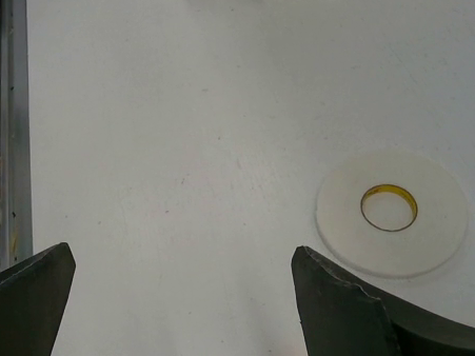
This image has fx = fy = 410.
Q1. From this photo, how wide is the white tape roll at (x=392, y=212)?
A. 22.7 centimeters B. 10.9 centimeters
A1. B.

